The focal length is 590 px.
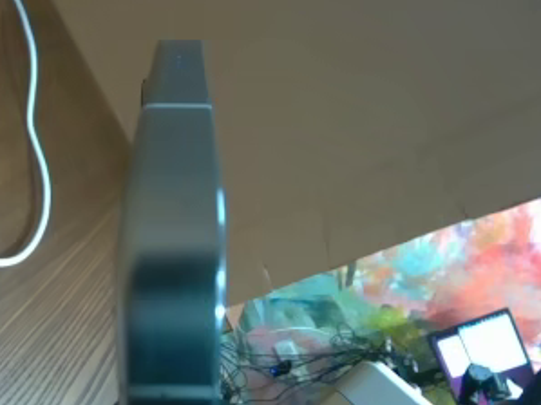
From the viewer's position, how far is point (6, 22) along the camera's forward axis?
74.9 centimetres

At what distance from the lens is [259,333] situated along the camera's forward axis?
2.59 m

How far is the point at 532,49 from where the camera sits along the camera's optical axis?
0.84m

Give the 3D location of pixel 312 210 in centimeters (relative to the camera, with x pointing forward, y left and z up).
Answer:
(96.0, -6.2, -1.4)

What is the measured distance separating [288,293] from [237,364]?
0.40m

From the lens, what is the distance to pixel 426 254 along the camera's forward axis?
242.6 centimetres

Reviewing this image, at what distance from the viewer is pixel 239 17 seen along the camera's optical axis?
86.0 centimetres

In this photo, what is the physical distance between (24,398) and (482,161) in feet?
2.28

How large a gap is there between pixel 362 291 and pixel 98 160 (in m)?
1.83

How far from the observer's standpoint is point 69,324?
641 mm

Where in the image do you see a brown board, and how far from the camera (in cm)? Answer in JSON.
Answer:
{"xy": [391, 58], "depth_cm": 86.1}

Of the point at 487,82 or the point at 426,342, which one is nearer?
the point at 487,82

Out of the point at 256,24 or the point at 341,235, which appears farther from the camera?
the point at 341,235

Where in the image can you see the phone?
(174, 257)

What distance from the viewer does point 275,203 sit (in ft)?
3.15

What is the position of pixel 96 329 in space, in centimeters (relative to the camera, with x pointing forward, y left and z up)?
(68.5, 21.1, -15.5)

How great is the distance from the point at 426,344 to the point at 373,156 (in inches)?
68.32

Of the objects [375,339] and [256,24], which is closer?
[256,24]

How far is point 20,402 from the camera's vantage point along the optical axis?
531 millimetres
